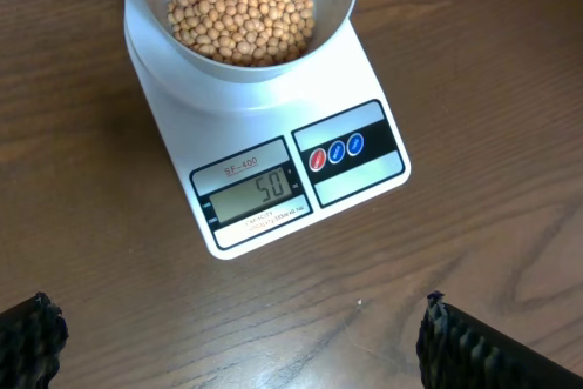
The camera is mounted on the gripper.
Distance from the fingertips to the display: 16.0 cm.
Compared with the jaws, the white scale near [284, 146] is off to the right.
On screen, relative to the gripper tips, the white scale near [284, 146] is higher.
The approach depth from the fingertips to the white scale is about 16.9 cm.
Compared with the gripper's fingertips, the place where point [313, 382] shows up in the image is lower.
